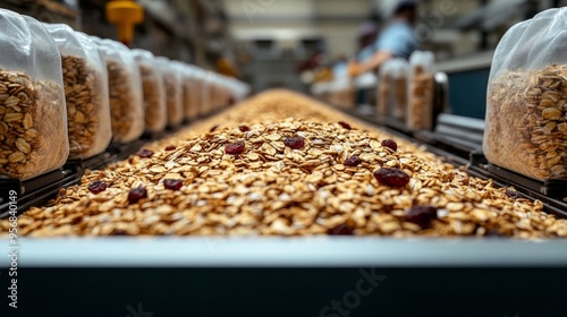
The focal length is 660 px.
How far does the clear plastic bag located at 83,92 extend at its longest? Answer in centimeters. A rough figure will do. 16 cm
